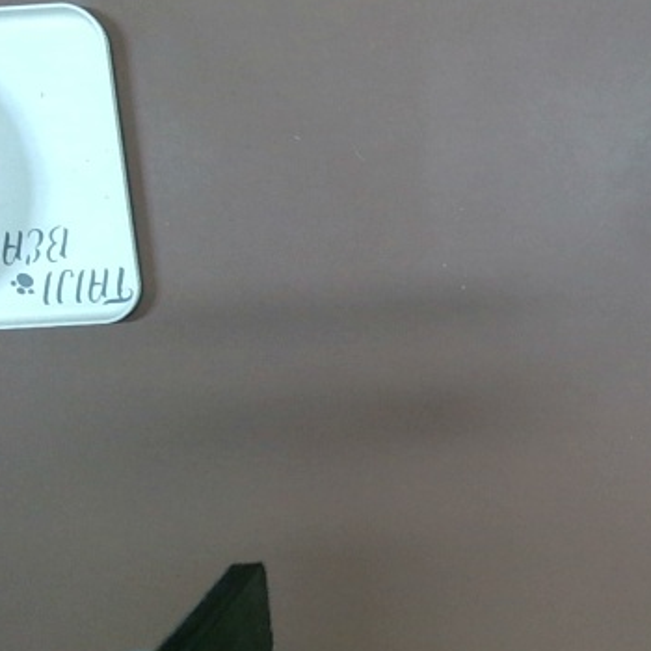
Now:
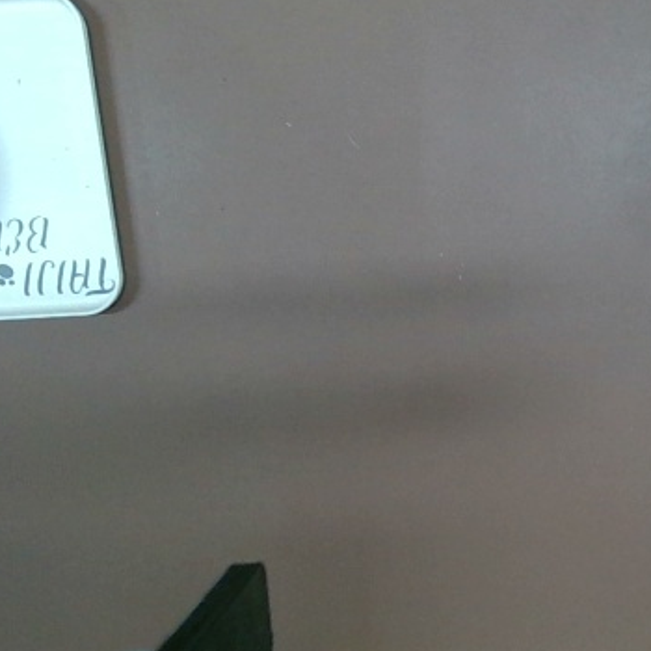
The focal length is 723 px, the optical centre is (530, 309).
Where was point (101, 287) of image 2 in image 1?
[119, 296]
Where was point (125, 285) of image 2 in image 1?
[142, 294]
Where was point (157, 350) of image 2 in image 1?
[170, 357]
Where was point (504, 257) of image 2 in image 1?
[508, 267]
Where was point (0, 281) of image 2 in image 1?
[20, 290]
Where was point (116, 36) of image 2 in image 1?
[134, 53]
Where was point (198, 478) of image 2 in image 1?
[208, 482]
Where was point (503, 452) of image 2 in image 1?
[506, 458]
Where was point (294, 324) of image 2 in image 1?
[303, 332]
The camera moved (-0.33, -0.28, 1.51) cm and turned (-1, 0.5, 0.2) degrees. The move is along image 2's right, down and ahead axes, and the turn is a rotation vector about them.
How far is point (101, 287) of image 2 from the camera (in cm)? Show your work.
Same point in image 1: (119, 296)
Lens distortion: small
With the camera's turn undone = (119, 296) rotated by (1, -0.5, -0.2) degrees = (110, 285)
Disparity in x = 110 − 101 = 9 px, too small to triangulate
Depth by eye ≈ 60.5 cm
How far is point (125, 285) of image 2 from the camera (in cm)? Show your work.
Same point in image 1: (142, 294)
Lens distortion: small
With the camera's turn undone = (142, 294) rotated by (1, -0.5, -0.2) degrees = (134, 283)
Disparity in x = 134 − 125 = 9 px, too small to triangulate
Depth by eye ≈ 60.8 cm
